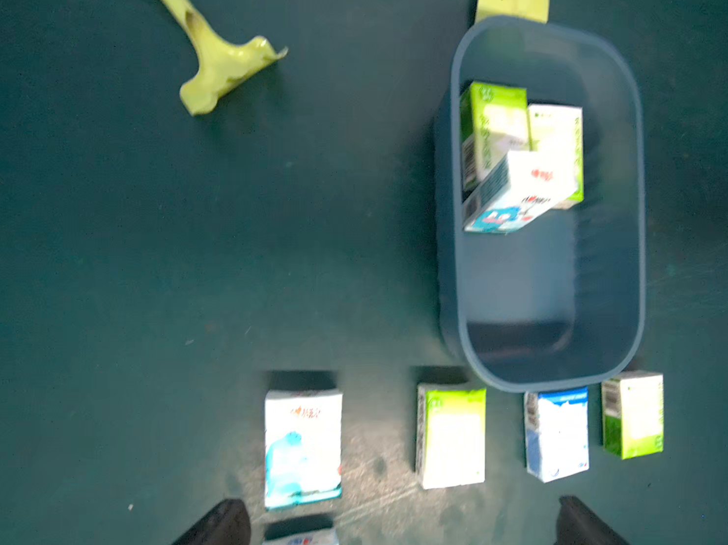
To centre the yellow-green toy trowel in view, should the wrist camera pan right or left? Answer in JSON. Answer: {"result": "left"}
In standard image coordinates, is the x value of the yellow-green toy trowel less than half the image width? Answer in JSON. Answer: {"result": "yes"}
